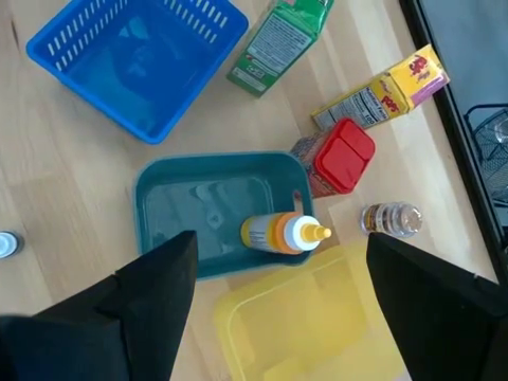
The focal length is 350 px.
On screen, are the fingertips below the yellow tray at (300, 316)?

No.

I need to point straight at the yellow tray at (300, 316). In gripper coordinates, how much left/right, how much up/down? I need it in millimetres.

The alignment correction needed for the yellow tray at (300, 316) in the gripper's frame is 37 millimetres to the right and 200 millimetres down.

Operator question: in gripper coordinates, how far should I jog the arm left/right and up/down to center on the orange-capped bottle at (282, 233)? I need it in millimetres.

You'd move 11 millimetres to the right and 74 millimetres down.

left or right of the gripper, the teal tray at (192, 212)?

The teal tray at (192, 212)? left.

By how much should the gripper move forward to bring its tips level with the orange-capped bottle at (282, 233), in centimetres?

15.0 centimetres in the pointing direction.

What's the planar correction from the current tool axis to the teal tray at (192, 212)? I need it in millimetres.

Aligning the claw with the teal tray at (192, 212) in the end effector's frame takes 71 millimetres to the left and 81 millimetres down.

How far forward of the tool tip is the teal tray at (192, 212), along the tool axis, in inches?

8.1 inches more.

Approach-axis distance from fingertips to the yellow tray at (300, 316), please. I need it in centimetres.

Around 19.8 centimetres to go.

